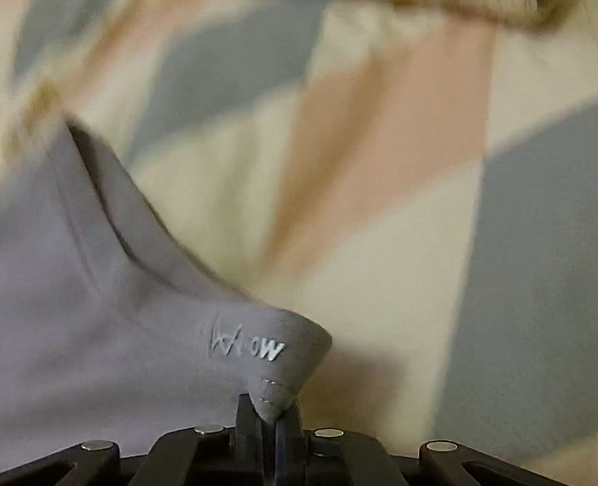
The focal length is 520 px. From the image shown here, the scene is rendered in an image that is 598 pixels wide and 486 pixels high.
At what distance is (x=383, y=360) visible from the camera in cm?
19.6

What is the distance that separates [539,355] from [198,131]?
238 millimetres

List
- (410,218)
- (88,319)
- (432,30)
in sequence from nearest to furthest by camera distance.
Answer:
(410,218)
(88,319)
(432,30)

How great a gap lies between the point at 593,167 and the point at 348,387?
0.135 meters

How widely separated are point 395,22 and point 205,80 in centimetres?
13.3

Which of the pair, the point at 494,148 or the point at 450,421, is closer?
the point at 450,421

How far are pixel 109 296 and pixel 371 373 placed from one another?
146 millimetres

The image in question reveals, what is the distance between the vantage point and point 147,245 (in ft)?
0.926

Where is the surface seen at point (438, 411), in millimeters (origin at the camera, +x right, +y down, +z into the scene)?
(50, 58, 170)

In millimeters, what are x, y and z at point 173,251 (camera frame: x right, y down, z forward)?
(-68, 4, 276)

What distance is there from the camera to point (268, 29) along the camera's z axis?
1.149ft

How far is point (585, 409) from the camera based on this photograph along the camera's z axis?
0.493ft

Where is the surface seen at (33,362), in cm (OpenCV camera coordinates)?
(-15.1, 6.6, 26.2)

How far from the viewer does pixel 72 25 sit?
0.461 meters

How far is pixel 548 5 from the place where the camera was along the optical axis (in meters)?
0.244

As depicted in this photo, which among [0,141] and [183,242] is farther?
[0,141]

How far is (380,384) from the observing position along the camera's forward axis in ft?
0.624

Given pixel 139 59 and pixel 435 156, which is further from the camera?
pixel 139 59

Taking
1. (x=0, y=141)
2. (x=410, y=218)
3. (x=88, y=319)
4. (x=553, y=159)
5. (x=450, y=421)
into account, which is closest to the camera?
(x=450, y=421)

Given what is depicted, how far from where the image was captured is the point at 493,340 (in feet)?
0.568

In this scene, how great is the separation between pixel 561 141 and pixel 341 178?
11.6 centimetres

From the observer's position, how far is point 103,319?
0.829ft

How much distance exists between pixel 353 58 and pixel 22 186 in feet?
0.829
